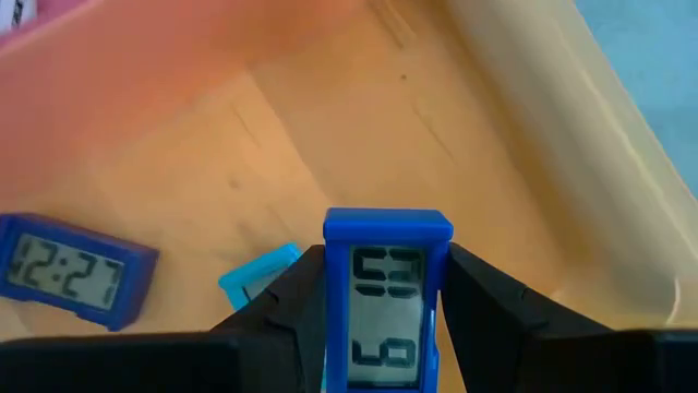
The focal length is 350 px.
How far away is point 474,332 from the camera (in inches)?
3.02

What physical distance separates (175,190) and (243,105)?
0.05 m

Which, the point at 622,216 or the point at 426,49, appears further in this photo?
the point at 426,49

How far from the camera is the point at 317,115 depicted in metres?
0.17

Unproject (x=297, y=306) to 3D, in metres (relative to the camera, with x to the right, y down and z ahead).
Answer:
(-0.011, 0.021, 0.067)

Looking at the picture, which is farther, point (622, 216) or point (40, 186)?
point (40, 186)

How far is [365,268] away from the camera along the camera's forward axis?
93mm

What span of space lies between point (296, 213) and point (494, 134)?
0.10 m

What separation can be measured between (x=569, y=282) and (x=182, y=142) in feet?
0.64

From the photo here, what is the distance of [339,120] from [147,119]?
0.09 meters

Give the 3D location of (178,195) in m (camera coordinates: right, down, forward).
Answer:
(-0.083, 0.000, 0.165)

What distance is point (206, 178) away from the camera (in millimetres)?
165

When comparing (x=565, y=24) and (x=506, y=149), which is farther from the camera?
(x=506, y=149)

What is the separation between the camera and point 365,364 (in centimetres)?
9.7

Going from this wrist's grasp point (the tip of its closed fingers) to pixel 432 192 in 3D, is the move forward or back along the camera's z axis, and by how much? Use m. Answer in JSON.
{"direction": "forward", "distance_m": 0.058}

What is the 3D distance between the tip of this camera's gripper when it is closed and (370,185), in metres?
0.06

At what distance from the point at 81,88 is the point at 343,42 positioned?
0.11 metres

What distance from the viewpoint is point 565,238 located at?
0.17 metres

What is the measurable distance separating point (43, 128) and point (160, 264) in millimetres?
71

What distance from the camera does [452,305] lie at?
8.8 centimetres

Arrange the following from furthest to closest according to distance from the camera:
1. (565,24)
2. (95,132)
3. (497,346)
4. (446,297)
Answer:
(95,132)
(565,24)
(446,297)
(497,346)

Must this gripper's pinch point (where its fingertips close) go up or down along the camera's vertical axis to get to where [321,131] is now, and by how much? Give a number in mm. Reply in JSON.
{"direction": "up", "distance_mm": 49}

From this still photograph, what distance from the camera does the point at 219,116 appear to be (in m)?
0.17

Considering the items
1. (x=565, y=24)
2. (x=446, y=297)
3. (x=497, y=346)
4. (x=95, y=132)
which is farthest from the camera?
(x=95, y=132)

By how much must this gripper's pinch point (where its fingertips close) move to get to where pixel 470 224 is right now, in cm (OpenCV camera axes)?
(4.4, -0.5, 5.8)

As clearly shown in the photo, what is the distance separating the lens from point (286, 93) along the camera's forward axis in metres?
0.17

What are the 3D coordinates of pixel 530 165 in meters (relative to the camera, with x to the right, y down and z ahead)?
(0.083, -0.014, 0.166)
